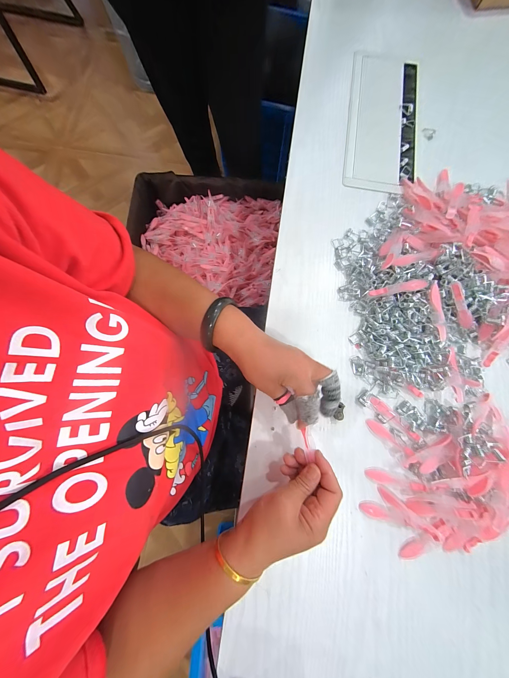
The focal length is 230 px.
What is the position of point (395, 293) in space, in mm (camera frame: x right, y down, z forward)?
(199, -64, 329)

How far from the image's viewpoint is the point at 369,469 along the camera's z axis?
12.16 inches

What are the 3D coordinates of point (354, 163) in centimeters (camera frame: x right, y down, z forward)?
(16.5, -29.1, 38.4)

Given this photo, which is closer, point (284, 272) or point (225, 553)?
point (225, 553)

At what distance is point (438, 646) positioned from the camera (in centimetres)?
28.1

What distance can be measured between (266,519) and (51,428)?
208 millimetres

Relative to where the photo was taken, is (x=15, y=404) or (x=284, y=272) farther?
(x=284, y=272)

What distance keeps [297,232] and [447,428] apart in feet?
1.146

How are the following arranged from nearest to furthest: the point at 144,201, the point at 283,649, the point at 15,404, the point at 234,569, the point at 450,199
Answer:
the point at 15,404 < the point at 234,569 < the point at 283,649 < the point at 450,199 < the point at 144,201

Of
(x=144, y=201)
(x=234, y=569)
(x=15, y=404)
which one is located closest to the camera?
(x=15, y=404)

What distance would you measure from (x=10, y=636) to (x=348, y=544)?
0.317m

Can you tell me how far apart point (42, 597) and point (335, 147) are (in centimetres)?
60.1

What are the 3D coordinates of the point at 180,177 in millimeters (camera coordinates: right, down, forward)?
(-235, -509, 734)

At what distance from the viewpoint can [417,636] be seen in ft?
0.928

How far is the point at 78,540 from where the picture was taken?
0.167m

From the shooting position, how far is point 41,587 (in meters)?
0.147

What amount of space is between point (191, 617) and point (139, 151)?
1.654 m

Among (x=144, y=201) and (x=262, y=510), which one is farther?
(x=144, y=201)

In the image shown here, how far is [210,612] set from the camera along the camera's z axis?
219 millimetres

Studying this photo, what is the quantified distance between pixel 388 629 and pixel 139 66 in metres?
1.993

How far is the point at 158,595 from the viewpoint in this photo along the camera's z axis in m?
0.240

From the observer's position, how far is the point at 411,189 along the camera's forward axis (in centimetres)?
37.3

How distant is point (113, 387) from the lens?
21.0 centimetres
